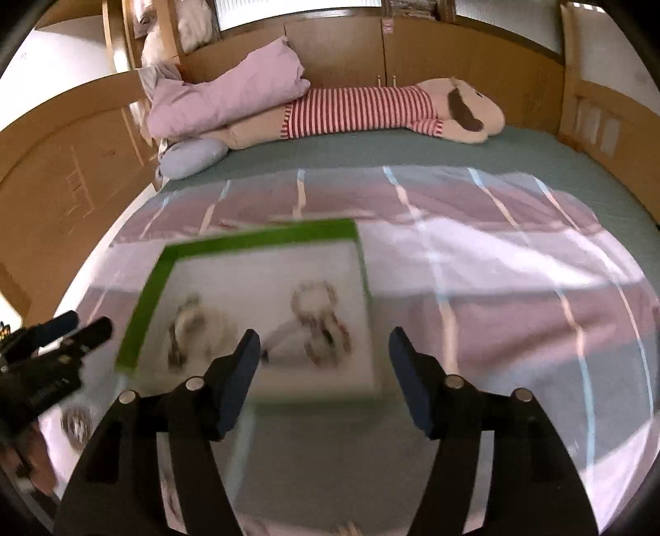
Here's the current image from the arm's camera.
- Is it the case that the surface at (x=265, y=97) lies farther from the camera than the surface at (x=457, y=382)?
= yep
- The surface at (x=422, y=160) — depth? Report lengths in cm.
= 56.0
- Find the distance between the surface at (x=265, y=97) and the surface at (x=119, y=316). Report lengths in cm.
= 68.0
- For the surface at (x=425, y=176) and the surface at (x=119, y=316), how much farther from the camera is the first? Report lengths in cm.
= 16.5
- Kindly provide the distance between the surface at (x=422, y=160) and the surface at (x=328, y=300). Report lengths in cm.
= 46.5
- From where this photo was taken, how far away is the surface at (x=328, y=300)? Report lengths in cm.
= 30.4
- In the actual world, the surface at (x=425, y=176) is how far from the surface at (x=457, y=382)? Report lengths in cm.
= 50.5
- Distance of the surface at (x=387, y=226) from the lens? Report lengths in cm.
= 39.1
